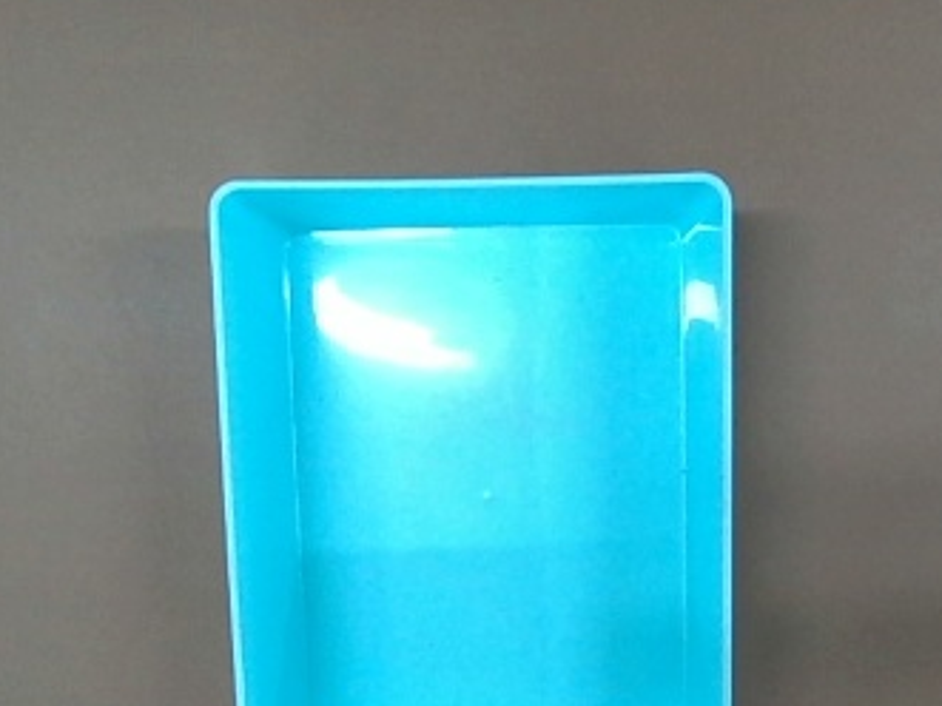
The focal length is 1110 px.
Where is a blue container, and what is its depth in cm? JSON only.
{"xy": [476, 374], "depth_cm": 61.6}
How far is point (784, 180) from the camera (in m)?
0.61
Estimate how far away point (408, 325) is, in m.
0.61
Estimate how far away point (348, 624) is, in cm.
63.2
